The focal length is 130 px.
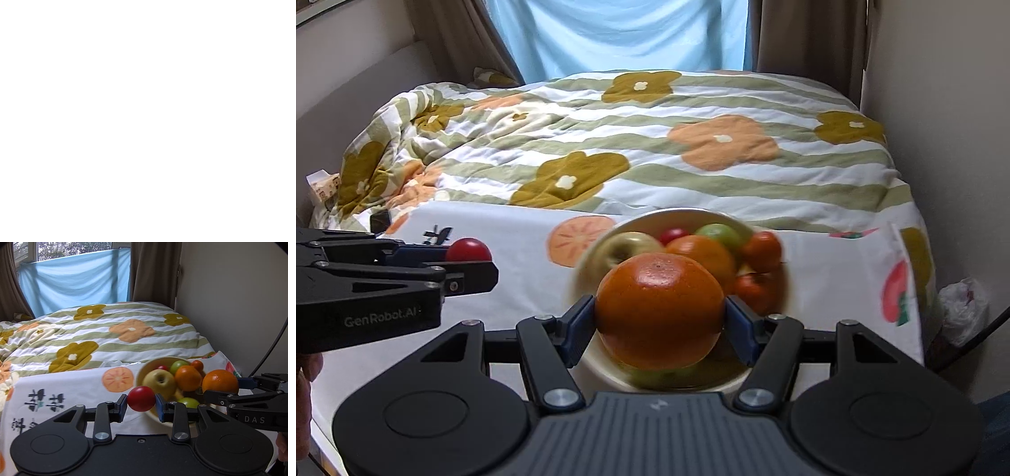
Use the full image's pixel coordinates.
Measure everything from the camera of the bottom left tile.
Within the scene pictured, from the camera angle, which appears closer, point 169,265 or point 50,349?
point 50,349

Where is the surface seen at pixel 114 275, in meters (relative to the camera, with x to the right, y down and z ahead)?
(-0.295, -0.995, 1.192)

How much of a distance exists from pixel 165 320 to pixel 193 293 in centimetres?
43.2

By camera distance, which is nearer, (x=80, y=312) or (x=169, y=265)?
(x=80, y=312)

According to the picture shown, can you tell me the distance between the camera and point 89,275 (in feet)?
3.62

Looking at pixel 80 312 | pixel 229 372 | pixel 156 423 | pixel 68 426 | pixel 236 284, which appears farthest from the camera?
pixel 80 312

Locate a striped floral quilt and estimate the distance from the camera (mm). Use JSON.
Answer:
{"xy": [108, 335], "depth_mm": 775}

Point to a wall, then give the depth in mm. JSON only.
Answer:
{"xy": [234, 304], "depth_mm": 673}

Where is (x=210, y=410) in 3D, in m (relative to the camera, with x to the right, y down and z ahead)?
(0.051, 0.033, 0.088)

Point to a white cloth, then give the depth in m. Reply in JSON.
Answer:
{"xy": [72, 386], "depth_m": 0.305}

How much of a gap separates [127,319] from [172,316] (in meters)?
0.36

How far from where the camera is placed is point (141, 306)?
3.627ft

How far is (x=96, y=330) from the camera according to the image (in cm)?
81.1

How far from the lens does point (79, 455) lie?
0.143ft

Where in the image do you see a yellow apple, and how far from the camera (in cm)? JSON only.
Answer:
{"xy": [160, 381], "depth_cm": 26.2}

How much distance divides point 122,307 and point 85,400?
98.0cm

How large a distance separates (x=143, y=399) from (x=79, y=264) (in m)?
1.52

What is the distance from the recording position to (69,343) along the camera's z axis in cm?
71.7

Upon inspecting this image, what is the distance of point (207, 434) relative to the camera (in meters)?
0.06

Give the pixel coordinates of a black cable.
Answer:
(270,349)

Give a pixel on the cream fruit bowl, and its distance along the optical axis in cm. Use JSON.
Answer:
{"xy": [140, 372], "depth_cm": 31.3}

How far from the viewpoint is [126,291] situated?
1372mm

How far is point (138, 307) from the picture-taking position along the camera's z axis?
1.08m
